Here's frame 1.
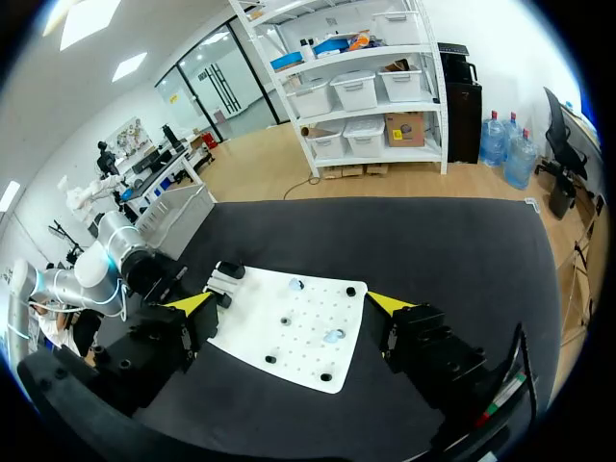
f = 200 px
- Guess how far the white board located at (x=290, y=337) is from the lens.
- Close to 0.25 m.
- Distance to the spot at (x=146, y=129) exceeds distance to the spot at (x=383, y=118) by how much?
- Around 1.98 m, I think.
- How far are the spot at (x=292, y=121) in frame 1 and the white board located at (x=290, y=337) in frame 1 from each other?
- ~1.55 m
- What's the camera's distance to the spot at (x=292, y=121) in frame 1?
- Depth: 1.46 m.
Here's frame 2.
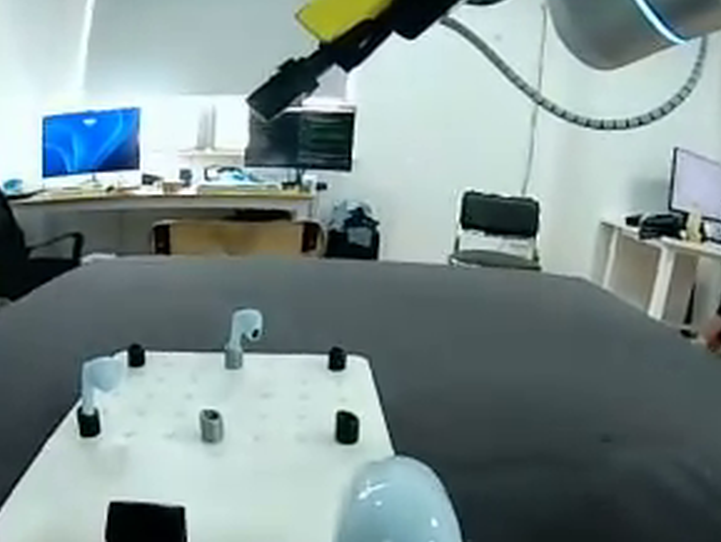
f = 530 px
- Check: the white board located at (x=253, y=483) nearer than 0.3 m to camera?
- Yes.
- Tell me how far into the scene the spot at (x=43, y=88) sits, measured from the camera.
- The spot at (x=43, y=88) sits about 2.61 m away.
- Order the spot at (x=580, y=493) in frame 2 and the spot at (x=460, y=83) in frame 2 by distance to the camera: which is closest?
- The spot at (x=580, y=493) in frame 2 is closest.
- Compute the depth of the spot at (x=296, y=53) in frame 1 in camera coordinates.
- It's roughly 1.11 m from the lens.
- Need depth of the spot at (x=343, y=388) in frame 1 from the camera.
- About 0.18 m from the camera.
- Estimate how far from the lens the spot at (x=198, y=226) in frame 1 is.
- The camera is 0.55 m from the spot at (x=198, y=226) in frame 1.
